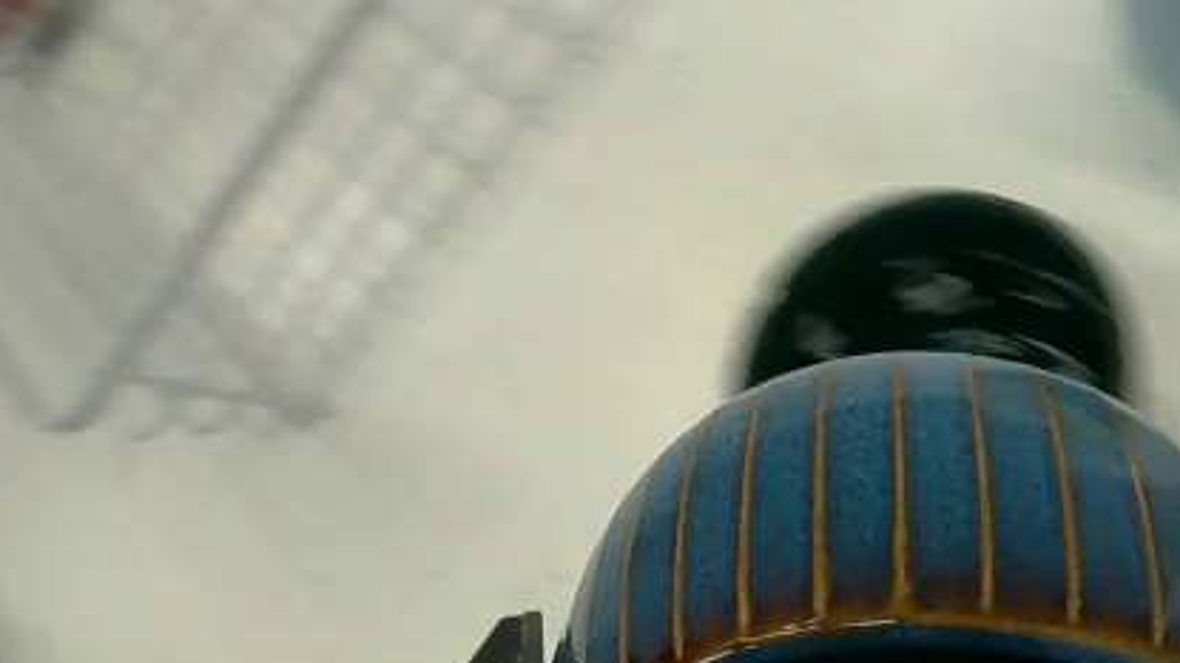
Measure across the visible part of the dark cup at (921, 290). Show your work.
True size ≈ 7.4 cm
Edges: (780, 286), (1112, 296)
Size in pixels = √((1112 - 780)² + (296 - 286)²) = 332 px
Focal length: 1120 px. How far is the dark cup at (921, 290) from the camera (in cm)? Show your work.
Distance from the camera = focal length · true size / size in pixels = 1120 · 7.4 / 332 = 25.0 cm
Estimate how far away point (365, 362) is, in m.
0.440
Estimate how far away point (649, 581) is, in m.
0.110
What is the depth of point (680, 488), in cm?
11.6
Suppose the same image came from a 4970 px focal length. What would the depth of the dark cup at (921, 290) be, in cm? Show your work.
Distance from the camera = focal length · true size / size in pixels = 4970 · 7.4 / 332 = 110.8 cm
